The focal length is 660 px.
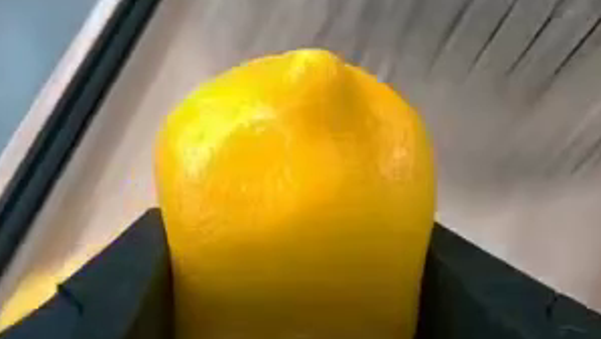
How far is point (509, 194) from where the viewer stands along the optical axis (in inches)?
17.02

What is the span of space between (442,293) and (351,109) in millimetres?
26

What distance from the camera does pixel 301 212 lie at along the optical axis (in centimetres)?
8.3

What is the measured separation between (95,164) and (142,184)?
3.4 centimetres

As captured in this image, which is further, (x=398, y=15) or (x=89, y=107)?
(x=398, y=15)

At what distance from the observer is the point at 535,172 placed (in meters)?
0.441

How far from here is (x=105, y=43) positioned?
0.451 metres

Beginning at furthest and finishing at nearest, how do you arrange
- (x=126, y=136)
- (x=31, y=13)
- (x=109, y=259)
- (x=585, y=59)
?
1. (x=31, y=13)
2. (x=585, y=59)
3. (x=126, y=136)
4. (x=109, y=259)

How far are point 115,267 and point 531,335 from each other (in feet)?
0.155

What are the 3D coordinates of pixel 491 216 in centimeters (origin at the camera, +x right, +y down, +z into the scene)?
(11.8, 2.9, 42.5)

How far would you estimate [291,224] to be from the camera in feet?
0.271

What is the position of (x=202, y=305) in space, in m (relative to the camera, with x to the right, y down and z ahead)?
(-0.013, 0.018, 0.088)

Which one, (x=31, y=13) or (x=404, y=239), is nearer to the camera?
(x=404, y=239)

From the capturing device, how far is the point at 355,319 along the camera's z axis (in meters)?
0.088

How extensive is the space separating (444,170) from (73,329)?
0.388m

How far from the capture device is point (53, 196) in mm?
397

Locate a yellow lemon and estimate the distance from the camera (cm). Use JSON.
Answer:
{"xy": [293, 235], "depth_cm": 8.3}

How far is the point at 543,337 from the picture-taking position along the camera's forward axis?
0.068m
